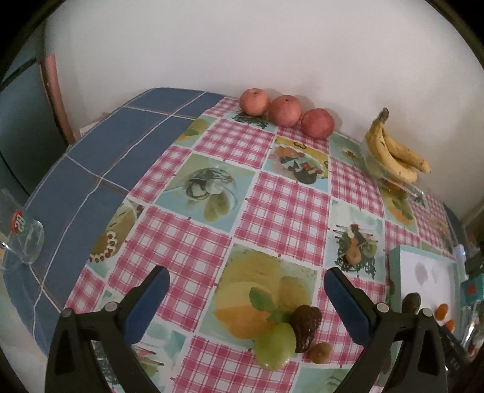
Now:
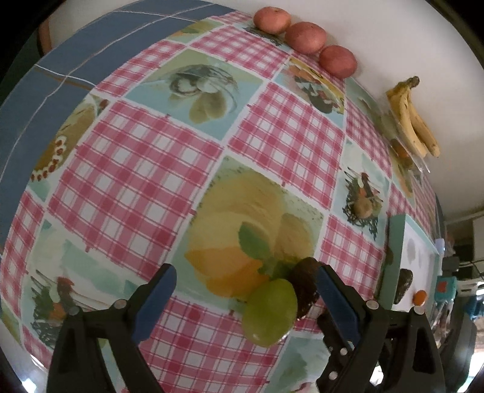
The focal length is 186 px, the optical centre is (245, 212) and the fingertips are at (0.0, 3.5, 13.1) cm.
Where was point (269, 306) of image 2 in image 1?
[274, 340]
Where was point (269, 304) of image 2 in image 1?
[274, 339]
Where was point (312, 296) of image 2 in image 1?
[308, 332]
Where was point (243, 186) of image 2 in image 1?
[249, 263]
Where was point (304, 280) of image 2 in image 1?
[301, 320]
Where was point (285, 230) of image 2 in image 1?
[285, 288]
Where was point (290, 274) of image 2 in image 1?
[290, 319]
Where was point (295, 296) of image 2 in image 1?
[293, 333]
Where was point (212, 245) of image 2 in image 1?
[231, 304]
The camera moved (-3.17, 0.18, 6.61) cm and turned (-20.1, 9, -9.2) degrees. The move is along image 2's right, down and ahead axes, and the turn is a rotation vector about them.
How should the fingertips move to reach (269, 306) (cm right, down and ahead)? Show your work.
Same point in image 1: (274, 340)
Lens distortion: too large to triangulate
Depth ≈ 11.2 cm
Right of the camera ≈ 1.6 cm
Down from the camera ≈ 6.2 cm
From the fingertips = (right, down, depth) − fingertips = (1.6, 6.2, 11.2) − (0.0, 3.5, 13.1) = (1.6, 2.7, -1.9) cm
Between the fingers? no
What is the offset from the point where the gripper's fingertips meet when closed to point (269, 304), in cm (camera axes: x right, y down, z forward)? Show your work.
Same point in image 1: (274, 339)
Lens distortion: too large to triangulate
Depth ≈ 11.2 cm
Right of the camera ≈ 1.6 cm
Down from the camera ≈ 6.1 cm
From the fingertips = (right, down, depth) − fingertips = (1.6, 6.1, 11.2) − (0.0, 3.5, 13.1) = (1.6, 2.6, -1.9) cm
Between the fingers? no
